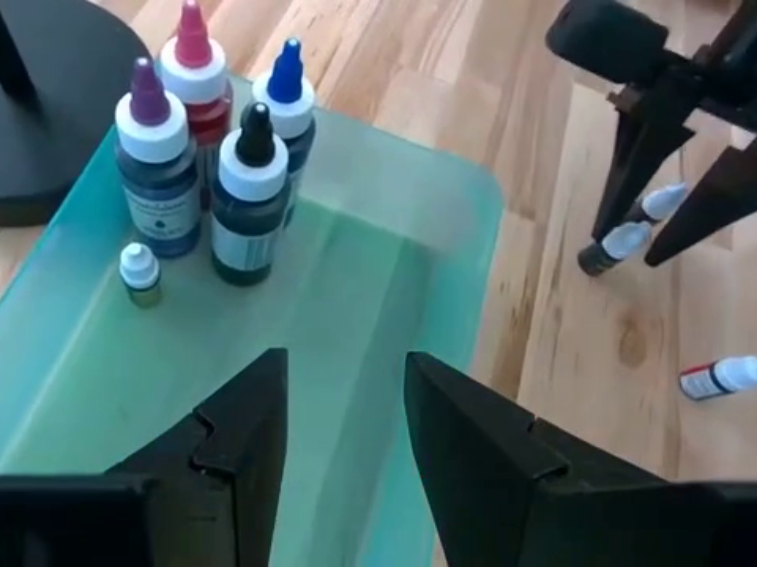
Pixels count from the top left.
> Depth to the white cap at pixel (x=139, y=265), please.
Roughly 0.237 m from the viewpoint.
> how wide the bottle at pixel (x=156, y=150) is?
About 0.032 m across.
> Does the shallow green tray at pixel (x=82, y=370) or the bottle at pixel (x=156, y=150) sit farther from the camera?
The shallow green tray is the more distant one.
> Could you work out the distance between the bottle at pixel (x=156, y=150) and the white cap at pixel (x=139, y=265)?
0.058 m or so.
